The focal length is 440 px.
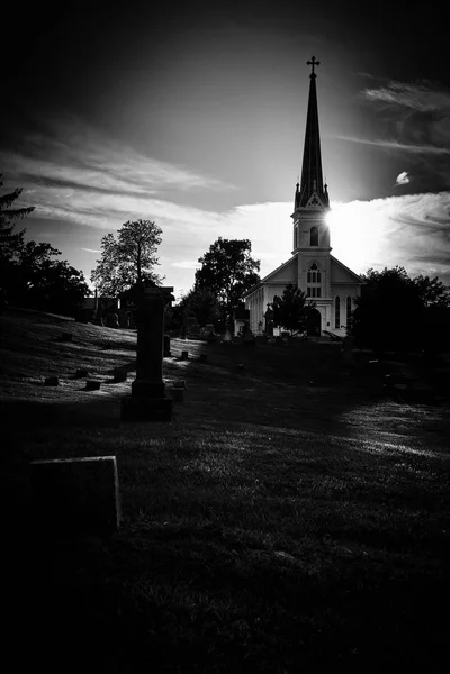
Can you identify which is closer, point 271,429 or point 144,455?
point 144,455

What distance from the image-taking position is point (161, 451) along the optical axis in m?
6.21

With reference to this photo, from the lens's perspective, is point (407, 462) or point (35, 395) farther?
point (35, 395)

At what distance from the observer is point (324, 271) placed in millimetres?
61969

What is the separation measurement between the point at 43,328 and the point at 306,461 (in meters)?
22.6

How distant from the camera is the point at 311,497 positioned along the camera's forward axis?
4.55 metres

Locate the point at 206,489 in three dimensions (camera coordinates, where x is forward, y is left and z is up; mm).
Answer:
(4547, 191, -1571)

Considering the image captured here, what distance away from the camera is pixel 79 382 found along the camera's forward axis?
15.5 metres

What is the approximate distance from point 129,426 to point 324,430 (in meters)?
4.59

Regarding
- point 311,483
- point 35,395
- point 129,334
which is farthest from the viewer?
point 129,334

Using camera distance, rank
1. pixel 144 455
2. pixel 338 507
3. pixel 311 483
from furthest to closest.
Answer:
1. pixel 144 455
2. pixel 311 483
3. pixel 338 507

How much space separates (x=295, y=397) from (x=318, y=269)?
4739cm

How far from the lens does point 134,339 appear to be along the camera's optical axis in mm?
28516

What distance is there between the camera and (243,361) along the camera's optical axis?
91.0 feet

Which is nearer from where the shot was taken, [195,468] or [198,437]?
[195,468]

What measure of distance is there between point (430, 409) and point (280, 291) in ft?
152

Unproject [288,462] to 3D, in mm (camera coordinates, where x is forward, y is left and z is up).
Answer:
(6020, -867, -1712)

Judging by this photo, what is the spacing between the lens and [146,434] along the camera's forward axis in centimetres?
749

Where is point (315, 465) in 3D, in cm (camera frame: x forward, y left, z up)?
(595, -122, -174)

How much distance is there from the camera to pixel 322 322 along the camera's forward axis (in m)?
60.3

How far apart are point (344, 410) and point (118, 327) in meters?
23.7

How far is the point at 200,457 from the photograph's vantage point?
5980 millimetres

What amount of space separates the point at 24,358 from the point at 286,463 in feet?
48.3
